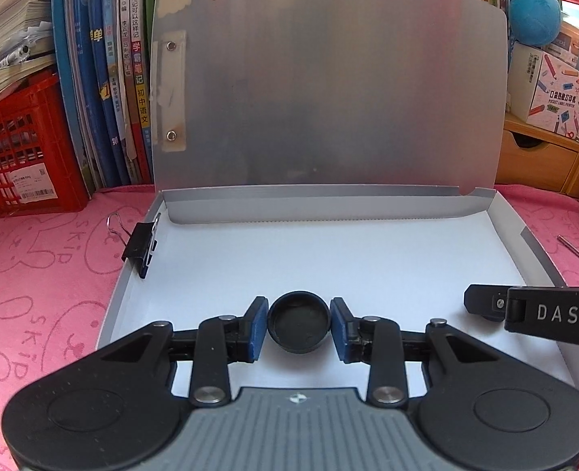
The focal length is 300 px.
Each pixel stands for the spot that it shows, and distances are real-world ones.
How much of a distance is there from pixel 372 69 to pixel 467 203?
0.144 m

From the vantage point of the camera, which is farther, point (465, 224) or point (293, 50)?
point (465, 224)

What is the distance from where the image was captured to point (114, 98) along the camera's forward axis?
213 mm

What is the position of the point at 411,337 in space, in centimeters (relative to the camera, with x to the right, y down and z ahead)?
(4.2, 3.6, 9.5)

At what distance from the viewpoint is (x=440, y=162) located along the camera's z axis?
0.799 ft

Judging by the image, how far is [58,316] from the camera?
0.533 feet

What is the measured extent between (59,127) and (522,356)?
1.358 feet

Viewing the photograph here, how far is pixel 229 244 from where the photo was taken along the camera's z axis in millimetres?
217

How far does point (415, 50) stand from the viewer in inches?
8.00

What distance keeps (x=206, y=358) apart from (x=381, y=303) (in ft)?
0.445

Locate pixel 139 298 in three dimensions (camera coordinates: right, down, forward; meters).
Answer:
(-0.092, 0.038, 0.166)

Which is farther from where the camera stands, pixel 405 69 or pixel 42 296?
pixel 405 69

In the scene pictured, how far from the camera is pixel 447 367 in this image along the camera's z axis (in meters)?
0.066

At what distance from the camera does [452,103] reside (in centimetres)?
22.1

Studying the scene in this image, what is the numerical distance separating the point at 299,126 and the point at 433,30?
14.9 cm

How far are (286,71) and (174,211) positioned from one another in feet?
0.458

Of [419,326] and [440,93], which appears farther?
[440,93]

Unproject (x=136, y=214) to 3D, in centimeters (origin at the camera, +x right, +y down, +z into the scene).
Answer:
(-13.6, -1.9, 24.4)

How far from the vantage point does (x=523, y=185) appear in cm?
28.5

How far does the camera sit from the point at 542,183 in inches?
11.45

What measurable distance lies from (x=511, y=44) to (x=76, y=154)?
0.497 metres
